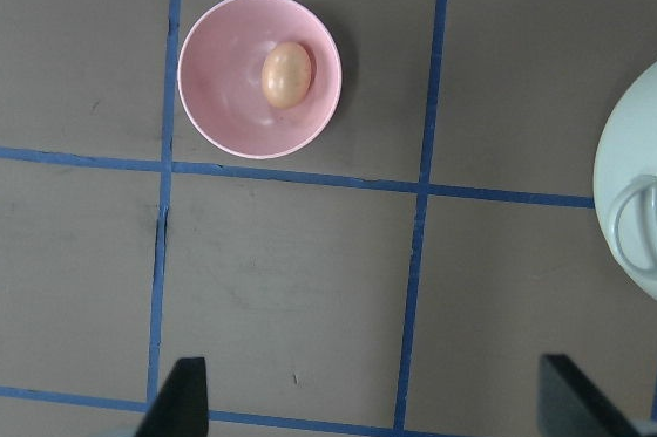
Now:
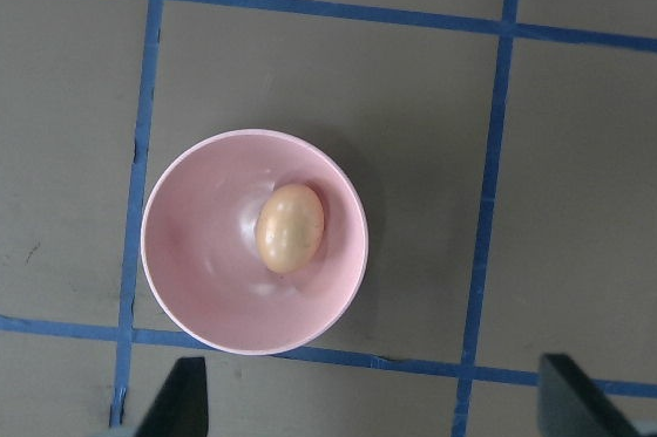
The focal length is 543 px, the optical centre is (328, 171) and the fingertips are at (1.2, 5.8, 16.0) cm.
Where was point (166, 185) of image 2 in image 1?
[194, 38]
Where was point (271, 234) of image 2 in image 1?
[272, 80]
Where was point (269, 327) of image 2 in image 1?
[272, 144]
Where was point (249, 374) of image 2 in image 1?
[260, 193]
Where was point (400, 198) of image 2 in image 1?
[370, 56]
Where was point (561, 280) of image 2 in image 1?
[494, 117]
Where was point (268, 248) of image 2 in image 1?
[270, 91]
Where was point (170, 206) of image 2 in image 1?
[198, 57]
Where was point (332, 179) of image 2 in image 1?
[316, 33]
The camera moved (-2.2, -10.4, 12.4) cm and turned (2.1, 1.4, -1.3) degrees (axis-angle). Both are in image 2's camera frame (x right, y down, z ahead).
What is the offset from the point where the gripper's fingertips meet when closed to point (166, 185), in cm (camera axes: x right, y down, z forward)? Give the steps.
Match in image 1: (194, 38)
Lens distortion: small
Without the rotation = (194, 38) rotated by (-2.1, -1.4, 1.3) degrees = (184, 55)
Shift in y = 55 - 185 = -130 px
Pixels from centre = 55 - 171 = -116 px
Depth = (focal length * move down - pixels from centre * move ahead) / shift = (543 * (-10.4) - (-116) * 12.4) / (-130) = (-5647.2 - (-1438.4)) / (-130) = -4208.8 / (-130) = 32.4 cm
Right of the camera = (x - centre x) * depth / focal length = (166 - 328) * 32.4 / 543 = -9.7 cm
Down from the camera = (y - centre y) * depth / focal length = (185 - 171) * 32.4 / 543 = 0.8 cm
From the fingertips = (right, down, depth) - fingertips = (-9.7, 0.8, 32.4) - (1.2, 5.8, 16.0) = (-10.9, -5.0, 16.4) cm
Would the fingertips close on that exact spot? no
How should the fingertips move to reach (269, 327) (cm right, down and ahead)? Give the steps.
Match in image 1: (272, 144)
Lens distortion: small
Without the rotation = (272, 144) rotated by (-2.1, -1.4, 1.3) degrees = (259, 162)
Shift in y = 162 - 327 = -165 px
Pixels from centre = 162 - 171 = -9 px
Depth = (focal length * move down - pixels from centre * move ahead) / shift = (543 * (-10.4) - (-9) * 12.4) / (-165) = (-5647.2 - (-111.6)) / (-165) = -5535.6 / (-165) = 33.5 cm
Right of the camera = (x - centre x) * depth / focal length = (269 - 328) * 33.5 / 543 = -3.6 cm
Down from the camera = (y - centre y) * depth / focal length = (327 - 171) * 33.5 / 543 = 9.6 cm
From the fingertips = (right, down, depth) - fingertips = (-3.6, 9.6, 33.5) - (1.2, 5.8, 16.0) = (-4.8, 3.8, 17.5) cm
Would the fingertips close on that exact spot? no
